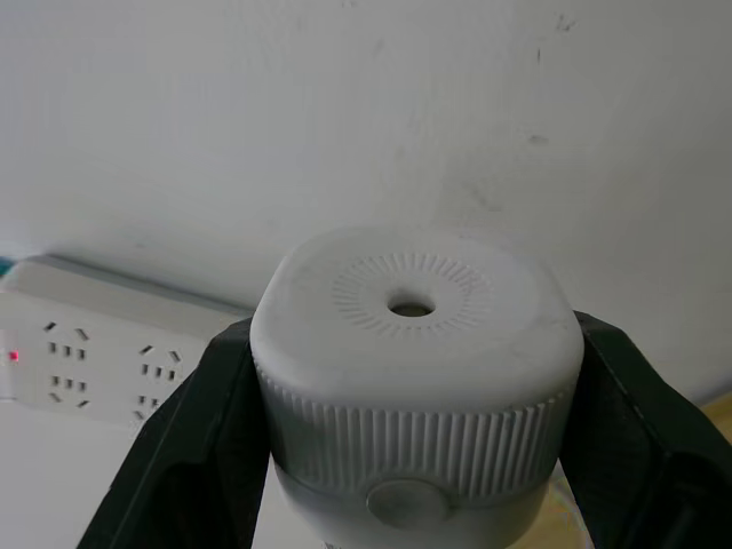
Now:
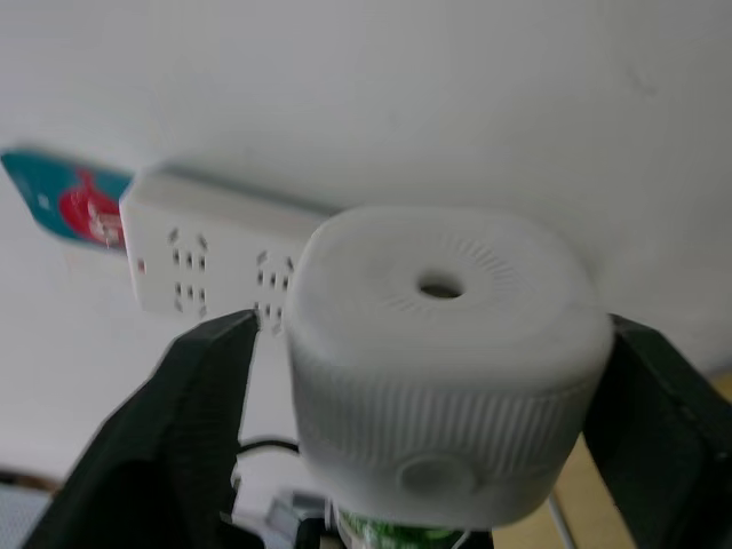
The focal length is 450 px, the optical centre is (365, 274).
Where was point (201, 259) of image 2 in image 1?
[81, 350]
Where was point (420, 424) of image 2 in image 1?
moved
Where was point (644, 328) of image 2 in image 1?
on the gripper
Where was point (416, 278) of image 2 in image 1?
moved
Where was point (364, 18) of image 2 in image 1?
[250, 131]
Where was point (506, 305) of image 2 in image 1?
moved
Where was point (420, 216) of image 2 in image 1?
moved
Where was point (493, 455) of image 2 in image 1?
on the gripper
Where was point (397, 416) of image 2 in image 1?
moved
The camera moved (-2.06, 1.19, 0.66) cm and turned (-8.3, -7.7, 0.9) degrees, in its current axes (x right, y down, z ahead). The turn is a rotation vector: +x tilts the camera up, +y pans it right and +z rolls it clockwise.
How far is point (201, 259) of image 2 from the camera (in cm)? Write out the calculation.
Match in image 1: (81, 350)
Lens distortion: small
Corrected for the turn = (81, 350) rotated by (8.3, 7.7, -0.9) degrees = (163, 285)
Shift in x = 163 − 201 = -38 px
Pixels from centre = 163 − 365 = -202 px
Depth = (focal length × move right − pixels from centre × move ahead) ÷ shift = (450 × (-2.06) − (-202) × 0.66) ÷ (-38) = (-927 − (-133.32)) ÷ (-38) = -793.68 ÷ (-38) = 20.9 cm
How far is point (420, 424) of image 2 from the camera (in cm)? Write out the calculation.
Match in image 1: it moved, so can't triangulate
Depth ≈ 6.9 cm
